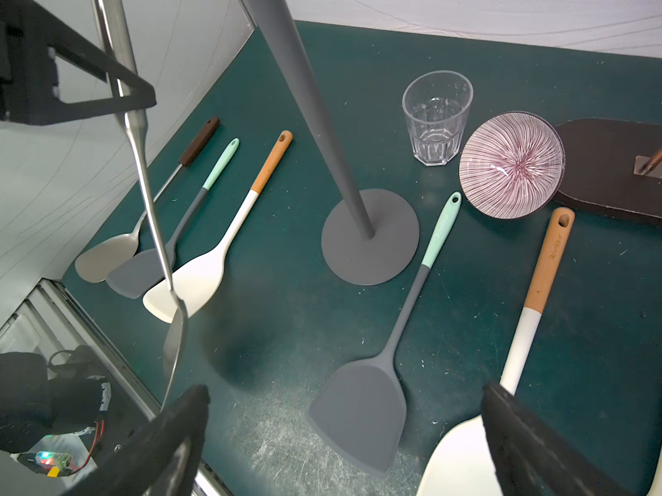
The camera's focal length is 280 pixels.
[request] From this vantage point, how far off is the spot at (350,328)? Tell me briefly.
[reply] Maybe 35.9 centimeters.
[request] Tell me the distance from the viewpoint to the spot at (451,453). Tell me briefly.
[reply] Looks like 26.1 centimeters.
[request] the camera and the spot at (557,365) less than 20 centimeters apart? (Y/N)
[reply] N.
[request] If you measured from the camera, would the spot at (128,305) or the spot at (245,60) be closer? Tell me briefly.
[reply] The spot at (128,305) is nearer the lens.
[request] Are the camera and the spot at (611,236) separated by more than 70 centimeters? (Y/N)
[reply] N.
